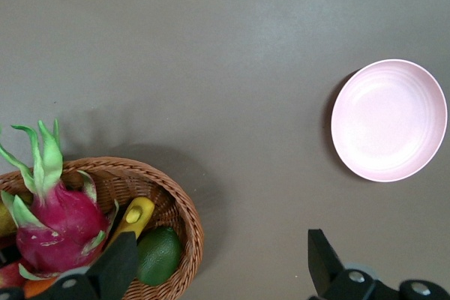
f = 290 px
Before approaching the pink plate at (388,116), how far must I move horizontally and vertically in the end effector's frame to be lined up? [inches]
Right: 10.1 inches / up: 1.7 inches
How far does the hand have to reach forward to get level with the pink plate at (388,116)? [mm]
319 millimetres
